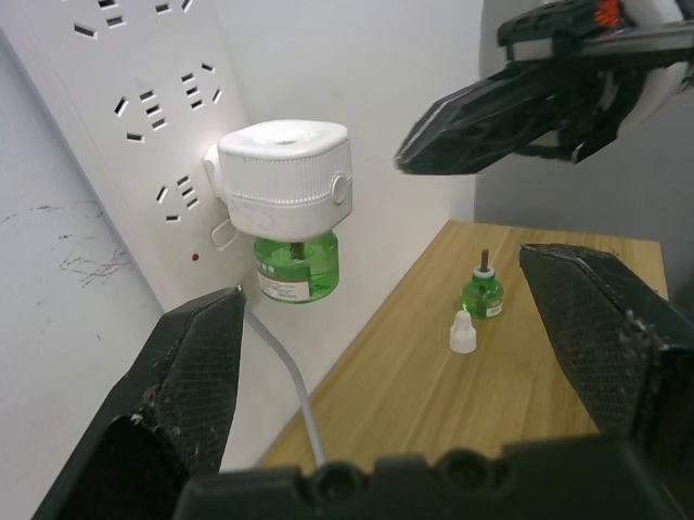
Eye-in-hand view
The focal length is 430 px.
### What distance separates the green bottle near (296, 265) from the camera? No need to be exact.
around 8in

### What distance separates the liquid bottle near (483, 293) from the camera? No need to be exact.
around 18in

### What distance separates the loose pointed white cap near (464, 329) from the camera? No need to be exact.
around 16in

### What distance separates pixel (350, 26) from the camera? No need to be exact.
around 14in

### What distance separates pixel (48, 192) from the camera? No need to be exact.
around 7in

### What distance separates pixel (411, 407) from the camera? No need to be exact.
around 15in

